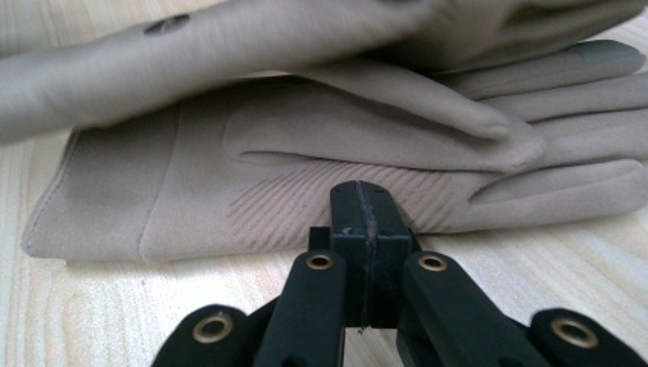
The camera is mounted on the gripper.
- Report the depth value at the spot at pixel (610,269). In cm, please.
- ~10.2 centimetres
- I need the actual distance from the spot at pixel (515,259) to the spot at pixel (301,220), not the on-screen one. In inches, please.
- ~2.4 inches
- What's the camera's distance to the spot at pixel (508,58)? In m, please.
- ~0.111 metres
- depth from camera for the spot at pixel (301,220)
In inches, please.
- ~3.9 inches
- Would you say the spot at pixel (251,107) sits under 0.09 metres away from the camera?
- no
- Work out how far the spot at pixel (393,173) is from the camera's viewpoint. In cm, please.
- ~10.2 centimetres
